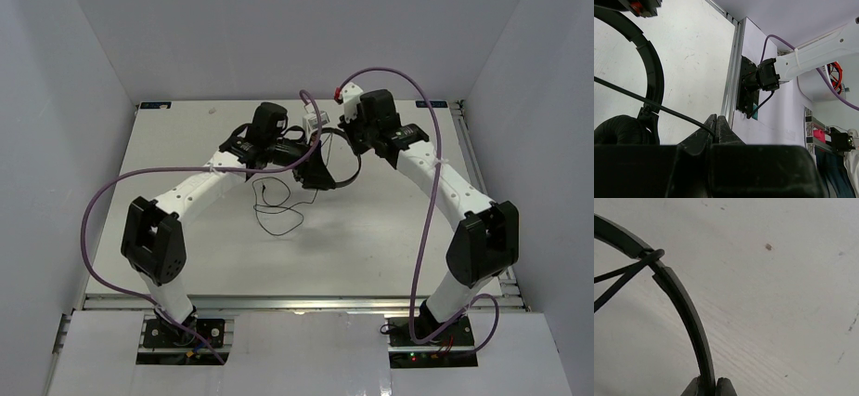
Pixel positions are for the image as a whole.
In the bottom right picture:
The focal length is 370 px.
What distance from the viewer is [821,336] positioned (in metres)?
0.36

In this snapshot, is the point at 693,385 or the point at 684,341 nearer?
the point at 693,385

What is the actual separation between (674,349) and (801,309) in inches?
5.03

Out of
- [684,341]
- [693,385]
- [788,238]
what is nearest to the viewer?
[693,385]

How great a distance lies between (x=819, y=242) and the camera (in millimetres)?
371

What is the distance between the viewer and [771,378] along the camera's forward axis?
34.6cm

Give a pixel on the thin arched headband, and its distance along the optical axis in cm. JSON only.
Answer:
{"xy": [603, 227], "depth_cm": 12.6}

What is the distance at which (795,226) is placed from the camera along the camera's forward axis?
369 mm

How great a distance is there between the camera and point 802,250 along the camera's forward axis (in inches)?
14.44

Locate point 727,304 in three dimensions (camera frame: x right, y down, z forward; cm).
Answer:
(0.0, 0.7, 34.8)

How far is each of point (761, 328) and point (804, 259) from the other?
0.08 m

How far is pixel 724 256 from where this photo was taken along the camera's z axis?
1.159 ft

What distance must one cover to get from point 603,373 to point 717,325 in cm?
11.1

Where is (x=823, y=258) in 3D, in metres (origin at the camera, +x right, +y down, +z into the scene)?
(0.095, -0.037, 0.369)

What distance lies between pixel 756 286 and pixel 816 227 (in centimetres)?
8.5

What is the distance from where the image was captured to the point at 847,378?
1.175 feet

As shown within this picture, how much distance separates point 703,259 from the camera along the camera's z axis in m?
0.35
